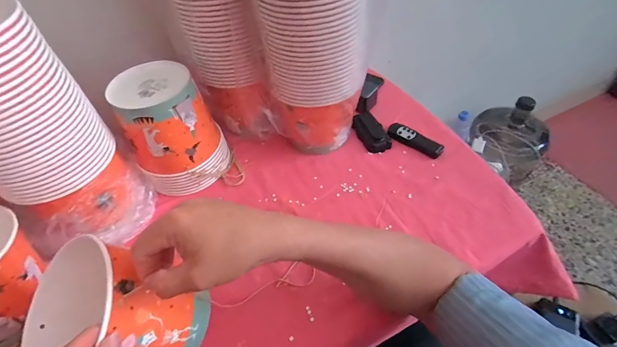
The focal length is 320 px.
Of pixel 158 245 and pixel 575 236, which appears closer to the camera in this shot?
pixel 158 245

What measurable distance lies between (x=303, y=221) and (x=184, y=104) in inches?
12.15

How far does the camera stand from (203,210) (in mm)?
287

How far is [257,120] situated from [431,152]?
345mm

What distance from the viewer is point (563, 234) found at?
4.559ft

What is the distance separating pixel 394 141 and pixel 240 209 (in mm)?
440

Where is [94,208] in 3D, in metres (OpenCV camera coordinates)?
(-0.331, 0.055, 0.496)

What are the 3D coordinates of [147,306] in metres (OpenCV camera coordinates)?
(-0.164, 0.135, 0.328)

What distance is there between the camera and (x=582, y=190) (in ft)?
4.996

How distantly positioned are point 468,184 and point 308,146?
29.9 cm

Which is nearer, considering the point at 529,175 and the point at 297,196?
the point at 297,196

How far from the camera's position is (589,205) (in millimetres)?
1546

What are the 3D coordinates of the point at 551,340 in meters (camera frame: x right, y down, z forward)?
(0.216, 0.148, 0.286)

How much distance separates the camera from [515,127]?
130.6cm

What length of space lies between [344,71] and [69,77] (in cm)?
39.7

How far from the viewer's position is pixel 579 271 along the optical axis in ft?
4.241

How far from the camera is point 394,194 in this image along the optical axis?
22.86 inches

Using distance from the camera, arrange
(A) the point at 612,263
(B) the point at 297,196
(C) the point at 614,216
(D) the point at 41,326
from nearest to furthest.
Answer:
(D) the point at 41,326
(B) the point at 297,196
(A) the point at 612,263
(C) the point at 614,216

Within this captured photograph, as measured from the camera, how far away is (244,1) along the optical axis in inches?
18.53

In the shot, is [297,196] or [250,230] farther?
[297,196]

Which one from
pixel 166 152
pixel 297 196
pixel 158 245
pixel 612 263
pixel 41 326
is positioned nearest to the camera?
pixel 158 245

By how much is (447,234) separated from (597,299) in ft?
1.665

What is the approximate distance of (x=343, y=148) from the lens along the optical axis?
2.146 ft
